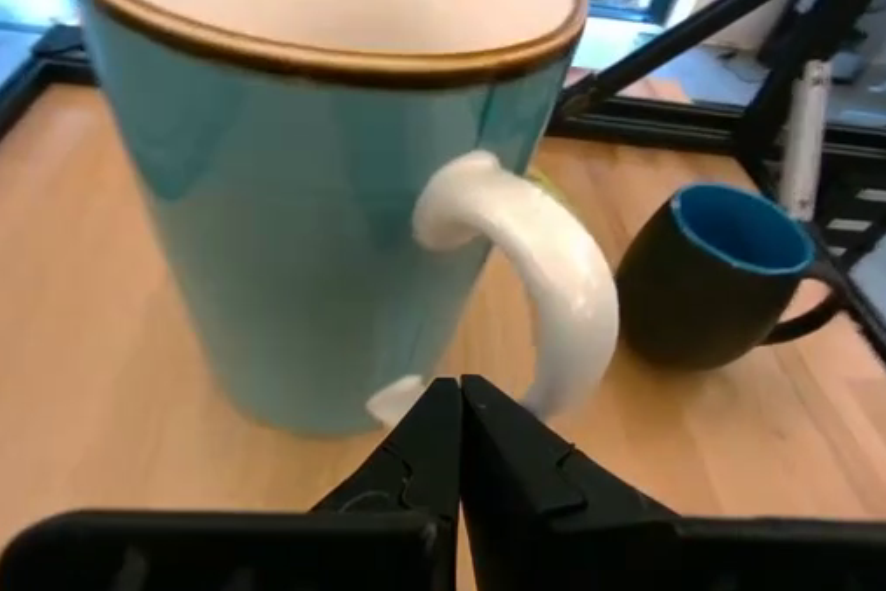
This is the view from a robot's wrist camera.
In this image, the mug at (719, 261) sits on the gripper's right.
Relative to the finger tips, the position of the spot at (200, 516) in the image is lower.
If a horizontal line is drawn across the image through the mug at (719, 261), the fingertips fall below it.
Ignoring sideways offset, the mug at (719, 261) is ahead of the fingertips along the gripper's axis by 0.22 m.
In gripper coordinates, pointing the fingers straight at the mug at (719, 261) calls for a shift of 0.17 m right and 0.03 m down.
